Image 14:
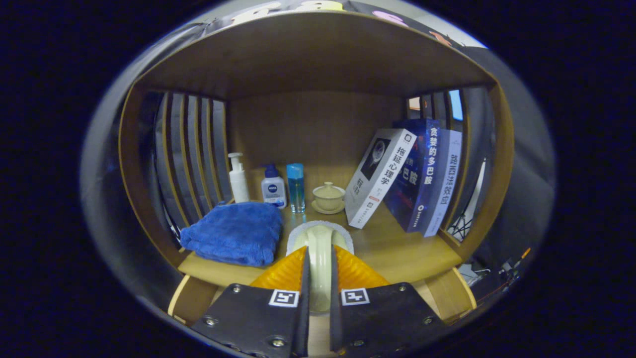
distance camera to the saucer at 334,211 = 0.392 meters
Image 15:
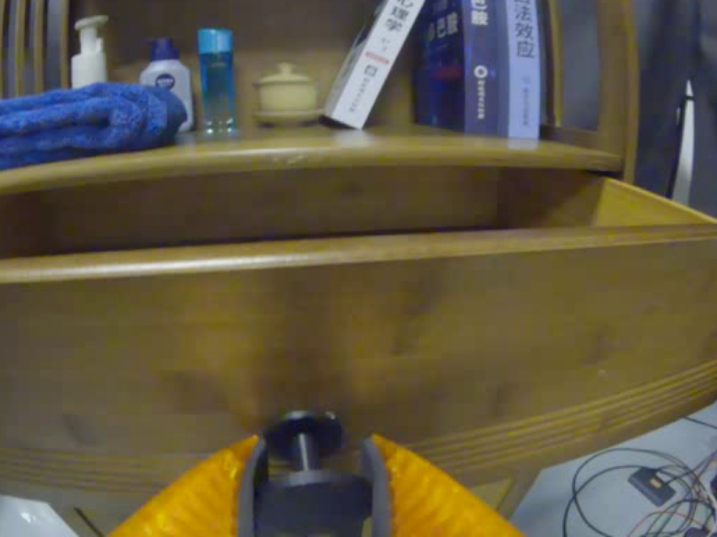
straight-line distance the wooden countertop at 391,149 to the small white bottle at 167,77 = 0.342 meters
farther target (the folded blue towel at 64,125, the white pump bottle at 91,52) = the white pump bottle
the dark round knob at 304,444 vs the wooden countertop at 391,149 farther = the wooden countertop
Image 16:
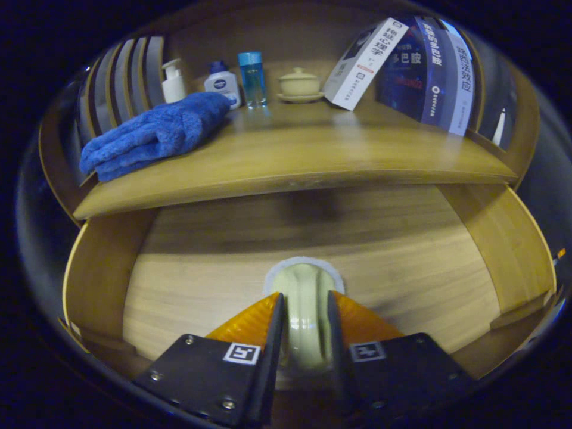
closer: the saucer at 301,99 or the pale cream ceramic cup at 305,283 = the pale cream ceramic cup
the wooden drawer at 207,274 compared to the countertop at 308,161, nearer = the countertop
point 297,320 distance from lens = 0.113 meters
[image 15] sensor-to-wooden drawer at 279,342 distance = 0.131 meters
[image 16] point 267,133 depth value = 0.182 meters
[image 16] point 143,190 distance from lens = 0.137 meters
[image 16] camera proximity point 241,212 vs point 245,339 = point 245,339
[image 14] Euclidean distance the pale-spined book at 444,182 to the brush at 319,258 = 0.257 meters
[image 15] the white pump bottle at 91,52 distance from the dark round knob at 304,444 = 0.534 meters
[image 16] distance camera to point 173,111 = 0.131 meters
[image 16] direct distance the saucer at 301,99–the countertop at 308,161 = 0.226 meters
